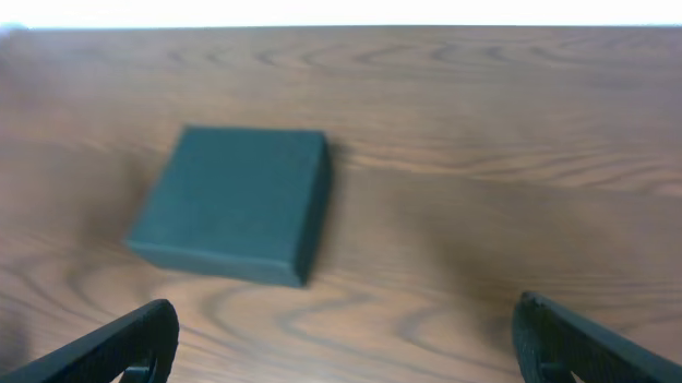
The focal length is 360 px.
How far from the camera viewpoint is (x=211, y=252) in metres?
0.379

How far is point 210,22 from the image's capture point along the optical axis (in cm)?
76.9

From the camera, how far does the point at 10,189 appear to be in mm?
574

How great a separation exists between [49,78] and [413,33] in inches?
29.60

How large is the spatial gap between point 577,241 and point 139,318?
1.574 feet

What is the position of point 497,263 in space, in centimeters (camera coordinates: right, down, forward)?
(18.6, 8.6, 42.3)

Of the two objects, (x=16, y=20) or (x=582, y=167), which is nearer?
(x=582, y=167)

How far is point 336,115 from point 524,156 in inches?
11.31

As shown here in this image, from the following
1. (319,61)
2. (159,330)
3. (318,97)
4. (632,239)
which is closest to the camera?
(159,330)

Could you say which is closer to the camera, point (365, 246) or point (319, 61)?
point (365, 246)

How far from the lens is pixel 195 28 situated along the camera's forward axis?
76.4cm

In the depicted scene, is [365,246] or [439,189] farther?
[439,189]

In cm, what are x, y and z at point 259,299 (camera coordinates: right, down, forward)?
(-10.0, 13.2, 43.1)

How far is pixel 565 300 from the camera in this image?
392 mm

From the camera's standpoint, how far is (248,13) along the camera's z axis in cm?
73.7

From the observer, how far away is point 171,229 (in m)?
0.399

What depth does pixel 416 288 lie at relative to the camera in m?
0.418

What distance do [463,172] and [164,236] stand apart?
0.389m

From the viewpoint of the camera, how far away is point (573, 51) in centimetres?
59.6

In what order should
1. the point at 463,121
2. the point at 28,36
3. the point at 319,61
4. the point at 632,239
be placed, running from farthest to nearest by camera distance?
1. the point at 28,36
2. the point at 319,61
3. the point at 463,121
4. the point at 632,239

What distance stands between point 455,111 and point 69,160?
0.647m

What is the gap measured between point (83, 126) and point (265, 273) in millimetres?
500

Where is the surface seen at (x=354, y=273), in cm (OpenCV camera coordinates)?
(1.6, 10.0, 43.6)
